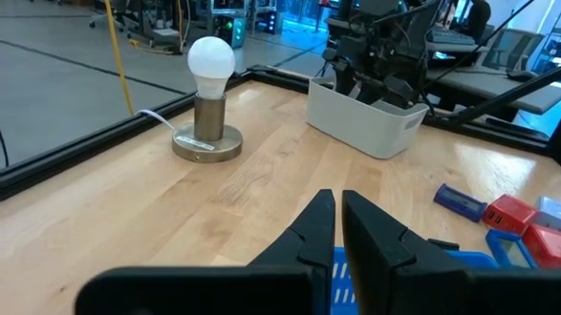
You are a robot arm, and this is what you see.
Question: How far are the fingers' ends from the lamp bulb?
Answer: 326 millimeters

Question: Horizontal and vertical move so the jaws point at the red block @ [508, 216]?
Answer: 237 millimeters right / 154 millimeters down

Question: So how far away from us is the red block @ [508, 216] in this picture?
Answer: 379 millimeters

